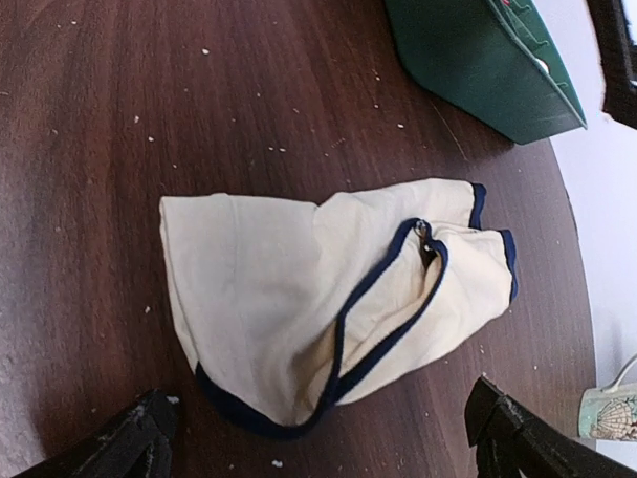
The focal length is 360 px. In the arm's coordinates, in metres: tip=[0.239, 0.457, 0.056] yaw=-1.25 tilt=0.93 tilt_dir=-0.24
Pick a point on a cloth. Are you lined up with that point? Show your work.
Cloth: at (307, 304)
Where the gripper would land if it went straight down: (276, 402)
Gap right in the picture ~ 0.012 m
Gap up in the picture ~ 0.036 m
Picture right, in the arm's axes = (cos(yaw), sin(yaw)) = (cos(-1.25), sin(-1.25)) = (0.315, -0.949)
Picture up, in the arm's axes = (-sin(yaw), cos(yaw)) = (0.949, 0.315)
Move = gap right * picture right + gap up * picture up = 0.012 * (0.315, -0.949) + 0.036 * (0.949, 0.315) = (0.038, 0.000) m
Target = tip + move = (0.239, 0.457) + (0.038, 0.000) = (0.277, 0.457) m
Length of the move = sqrt(0.038**2 + 0.000**2) = 0.038 m
Lined up (within 0.02 m)? 0.038 >= 0.02, so no
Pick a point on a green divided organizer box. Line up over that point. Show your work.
Green divided organizer box: at (475, 45)
Where the gripper would land if it went straight down: (276, 402)
Gap right in the picture ~ 0.101 m
Gap up in the picture ~ 0.184 m
Picture right, in the arm's axes = (cos(yaw), sin(yaw)) = (cos(-1.25), sin(-1.25)) = (0.315, -0.949)
Picture up, in the arm's axes = (-sin(yaw), cos(yaw)) = (0.949, 0.315)
Move = gap right * picture right + gap up * picture up = 0.101 * (0.315, -0.949) + 0.184 * (0.949, 0.315) = (0.206, -0.038) m
Target = tip + move = (0.239, 0.457) + (0.206, -0.038) = (0.445, 0.419) m
Length of the move = sqrt(0.206**2 + (-0.038)**2) = 0.209 m
Lined up before moving (within 0.02 m)? 0.209 >= 0.02, so no
